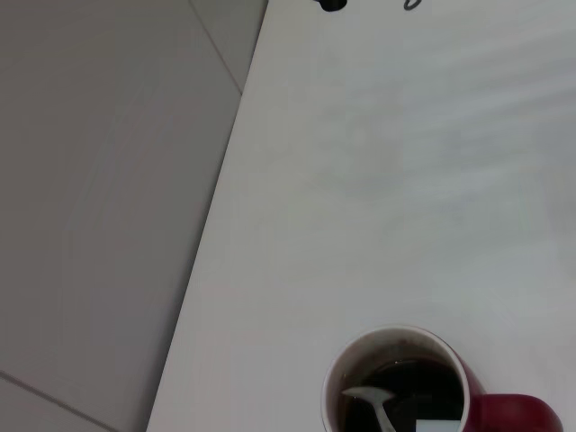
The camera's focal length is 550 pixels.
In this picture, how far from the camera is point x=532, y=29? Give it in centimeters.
52.4 cm

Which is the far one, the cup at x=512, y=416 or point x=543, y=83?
point x=543, y=83

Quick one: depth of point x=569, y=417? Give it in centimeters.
32.0 cm

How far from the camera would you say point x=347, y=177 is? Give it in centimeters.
50.2 cm

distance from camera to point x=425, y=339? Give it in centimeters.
30.2 cm

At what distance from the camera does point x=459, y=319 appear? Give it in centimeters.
38.1 cm

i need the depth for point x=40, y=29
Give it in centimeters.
39.0 cm

